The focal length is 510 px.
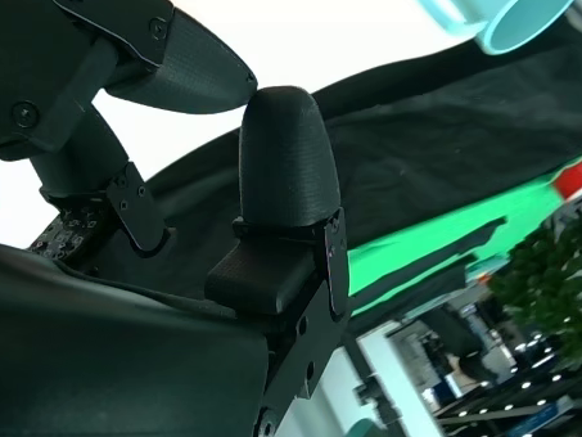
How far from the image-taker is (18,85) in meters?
0.071

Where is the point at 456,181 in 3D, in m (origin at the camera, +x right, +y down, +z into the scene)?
(0.268, -0.060, 0.824)

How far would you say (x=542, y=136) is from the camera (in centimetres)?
87.1

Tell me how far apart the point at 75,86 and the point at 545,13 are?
1.192ft

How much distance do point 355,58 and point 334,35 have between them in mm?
51

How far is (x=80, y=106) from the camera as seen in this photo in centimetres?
8.0

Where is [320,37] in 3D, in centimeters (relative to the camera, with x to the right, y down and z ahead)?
(2.4, -14.8, 41.0)

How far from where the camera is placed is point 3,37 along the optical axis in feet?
0.227

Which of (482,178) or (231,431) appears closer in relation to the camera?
(231,431)

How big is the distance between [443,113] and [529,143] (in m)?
0.156

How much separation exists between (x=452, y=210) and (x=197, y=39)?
0.765 metres

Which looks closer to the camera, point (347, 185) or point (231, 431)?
point (231, 431)

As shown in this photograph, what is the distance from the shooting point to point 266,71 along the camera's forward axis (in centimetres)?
41.3

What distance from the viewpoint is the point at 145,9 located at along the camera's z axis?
8.4cm

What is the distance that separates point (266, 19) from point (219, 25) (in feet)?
0.127

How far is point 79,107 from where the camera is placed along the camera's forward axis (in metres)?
0.080

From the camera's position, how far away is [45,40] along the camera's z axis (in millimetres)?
74

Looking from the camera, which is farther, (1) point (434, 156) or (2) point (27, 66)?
(1) point (434, 156)

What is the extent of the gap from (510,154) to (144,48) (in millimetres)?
868

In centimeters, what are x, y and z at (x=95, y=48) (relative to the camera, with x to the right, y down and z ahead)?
(-3.1, -2.7, 7.9)

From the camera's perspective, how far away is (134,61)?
3.35 inches
